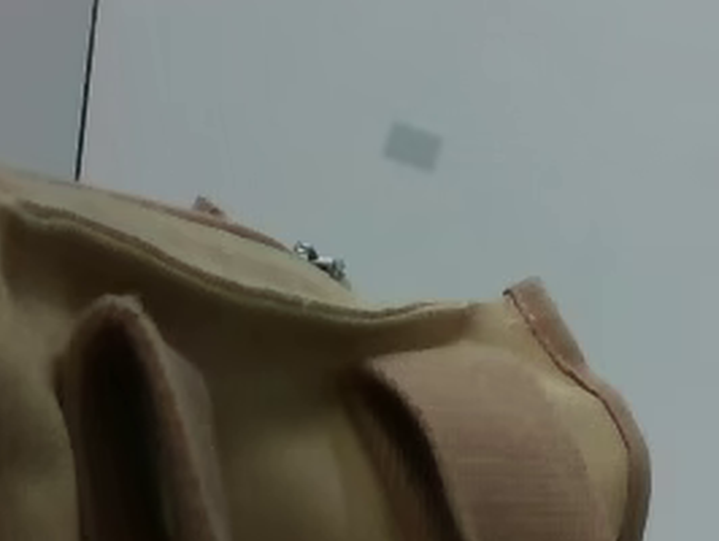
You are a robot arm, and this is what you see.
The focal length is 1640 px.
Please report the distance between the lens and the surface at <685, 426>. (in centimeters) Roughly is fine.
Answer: 86 centimeters.
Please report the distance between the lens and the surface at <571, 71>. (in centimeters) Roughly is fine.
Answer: 87 centimeters.
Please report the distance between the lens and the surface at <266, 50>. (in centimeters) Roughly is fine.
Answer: 92 centimeters.
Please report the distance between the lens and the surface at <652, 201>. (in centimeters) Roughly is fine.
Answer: 86 centimeters.
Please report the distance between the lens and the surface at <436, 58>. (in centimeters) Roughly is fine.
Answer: 89 centimeters.
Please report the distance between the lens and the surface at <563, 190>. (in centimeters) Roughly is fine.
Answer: 87 centimeters.
